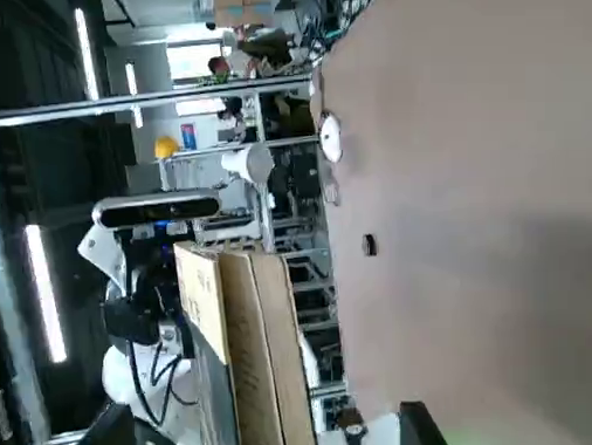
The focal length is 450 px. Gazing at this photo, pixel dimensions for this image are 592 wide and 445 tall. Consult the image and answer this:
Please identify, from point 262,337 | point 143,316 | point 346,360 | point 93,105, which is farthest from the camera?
point 346,360

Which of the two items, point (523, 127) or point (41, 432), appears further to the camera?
point (41, 432)

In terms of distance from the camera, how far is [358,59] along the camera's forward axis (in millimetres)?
1044

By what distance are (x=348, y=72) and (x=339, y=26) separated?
4.67 inches

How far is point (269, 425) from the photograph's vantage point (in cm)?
23.1

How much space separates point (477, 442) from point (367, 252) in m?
0.532

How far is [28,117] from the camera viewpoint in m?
1.484

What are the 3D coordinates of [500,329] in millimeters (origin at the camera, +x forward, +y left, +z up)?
(595, -272, -143)

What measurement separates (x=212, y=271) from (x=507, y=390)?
0.521m

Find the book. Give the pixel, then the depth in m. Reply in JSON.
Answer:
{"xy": [243, 372], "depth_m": 0.236}

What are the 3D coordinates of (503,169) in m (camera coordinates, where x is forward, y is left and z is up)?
(0.548, -0.250, 0.064)

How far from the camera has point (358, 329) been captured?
141.5 cm

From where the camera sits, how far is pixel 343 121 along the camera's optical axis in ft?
4.113

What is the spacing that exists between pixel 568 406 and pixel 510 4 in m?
0.442

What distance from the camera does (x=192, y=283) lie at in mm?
305

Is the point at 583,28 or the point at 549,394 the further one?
the point at 549,394

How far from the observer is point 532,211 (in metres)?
0.502

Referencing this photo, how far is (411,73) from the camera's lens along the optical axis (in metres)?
0.774
